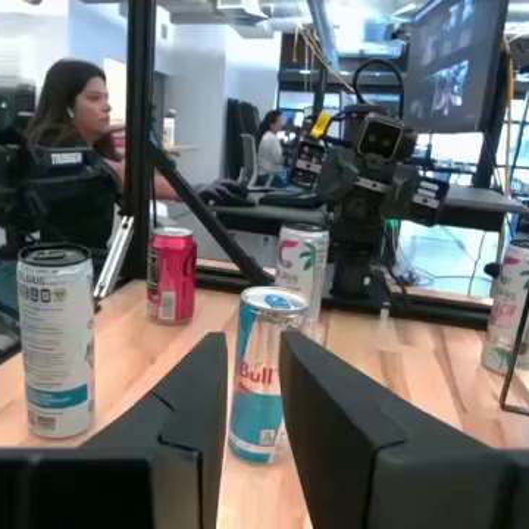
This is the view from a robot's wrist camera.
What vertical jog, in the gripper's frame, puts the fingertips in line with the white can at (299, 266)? The gripper's vertical error to the white can at (299, 266), expressed in its own frame, is 5.2 inches down.
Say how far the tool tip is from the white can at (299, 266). From the end effector fingertips to the white can at (299, 266) it is 17.2 inches.
